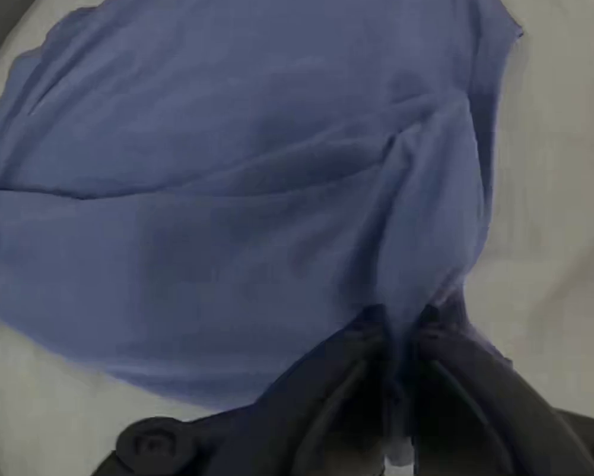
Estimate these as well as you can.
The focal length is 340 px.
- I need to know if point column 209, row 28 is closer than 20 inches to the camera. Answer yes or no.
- yes
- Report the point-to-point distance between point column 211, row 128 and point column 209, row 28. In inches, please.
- Approximately 3.6 inches.
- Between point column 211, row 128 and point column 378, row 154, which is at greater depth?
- Point column 211, row 128, I'd say.
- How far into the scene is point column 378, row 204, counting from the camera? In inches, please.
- 5.9 inches, roughly.
